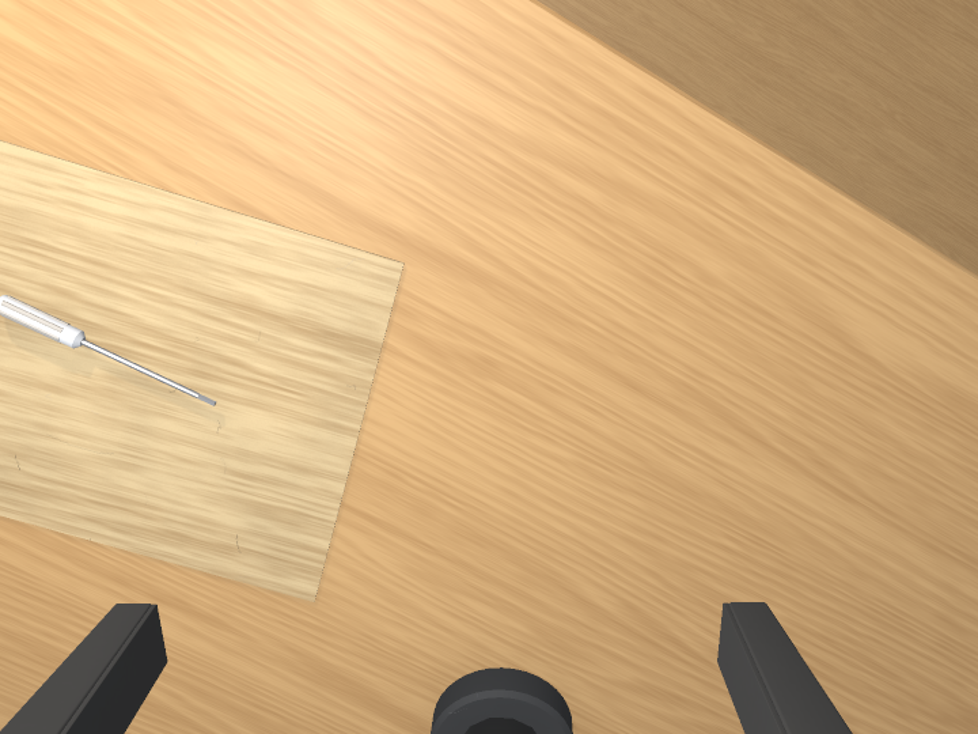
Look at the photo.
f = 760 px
Horizontally, the screwdriver is offset from the gripper to the left.
Centering the tool tip on the spot at pixel [231, 438] calls for a sideways translation of 5.6 inches left.
Along the gripper's pointing direction, the screwdriver lies ahead of the fingertips by 11.3 inches.
Laterally, the spot at pixel [571, 507] lies away from the gripper tips by 1.9 inches right.
